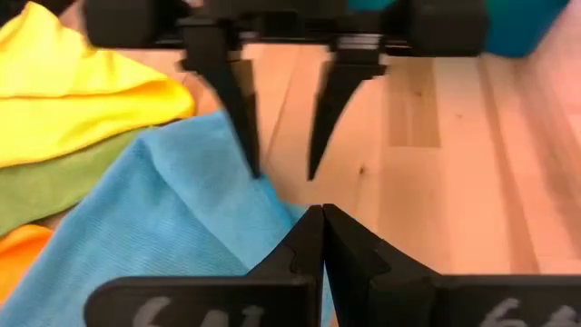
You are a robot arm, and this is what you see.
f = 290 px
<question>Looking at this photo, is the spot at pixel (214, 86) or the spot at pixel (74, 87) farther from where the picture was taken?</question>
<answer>Probably the spot at pixel (74, 87).</answer>
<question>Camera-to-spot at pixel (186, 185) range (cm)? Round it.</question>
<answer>It's roughly 21 cm from the lens.</answer>
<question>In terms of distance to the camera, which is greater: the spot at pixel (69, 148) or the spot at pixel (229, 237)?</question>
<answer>the spot at pixel (69, 148)</answer>
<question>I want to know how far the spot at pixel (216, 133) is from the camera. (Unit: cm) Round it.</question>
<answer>Close to 24 cm.</answer>
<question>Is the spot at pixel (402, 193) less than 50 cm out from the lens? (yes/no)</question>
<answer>Yes</answer>
